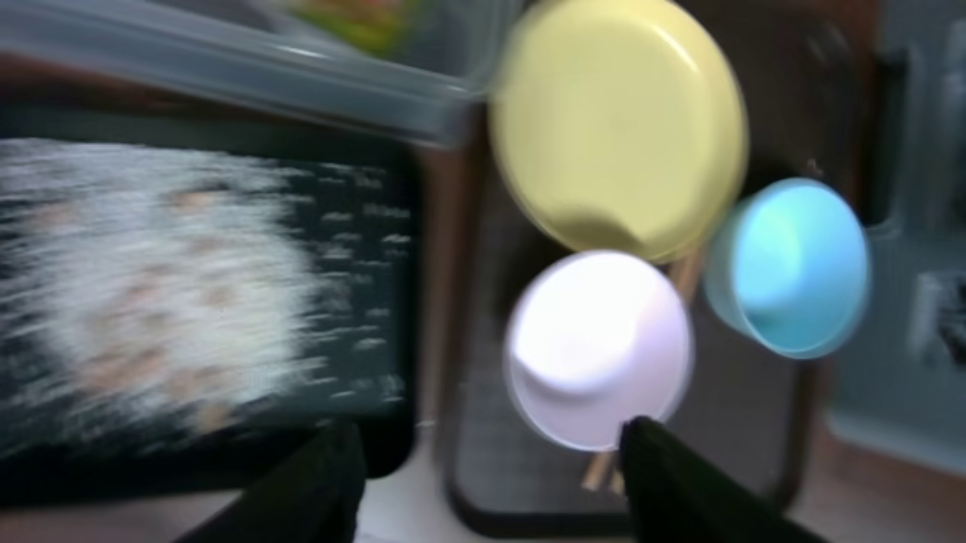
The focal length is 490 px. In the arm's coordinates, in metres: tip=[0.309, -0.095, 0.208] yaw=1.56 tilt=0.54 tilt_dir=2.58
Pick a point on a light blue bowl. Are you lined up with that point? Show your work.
Light blue bowl: pixel (787, 270)
Where the gripper would land: (378, 325)
Offset right in the picture ≈ 0.314 m
Offset up in the picture ≈ 0.037 m
Picture right, in the arm's axes = (cos(yaw), sin(yaw)) = (cos(1.56), sin(1.56)) = (0.011, 1.000)
Picture up, in the arm's axes = (-sin(yaw), cos(yaw)) = (-1.000, 0.011)
Move = offset right * picture right + offset up * picture up = 0.314 * (0.011, 1.000) + 0.037 * (-1.000, 0.011) = (-0.034, 0.314) m
Target = tip + move = (0.309, -0.095) + (-0.034, 0.314) = (0.275, 0.219) m
Distance to move = sqrt((-0.034)^2 + 0.314^2) = 0.316 m
Lined up (within 0.02 m)? 0.316 >= 0.02, so no
